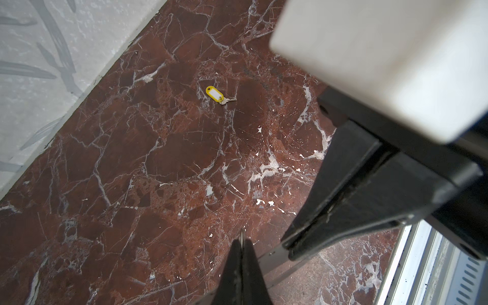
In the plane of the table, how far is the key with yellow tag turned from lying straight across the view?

Approx. 30 degrees

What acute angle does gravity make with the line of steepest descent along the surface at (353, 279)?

Approx. 90 degrees

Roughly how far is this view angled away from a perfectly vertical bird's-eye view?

Approx. 14 degrees

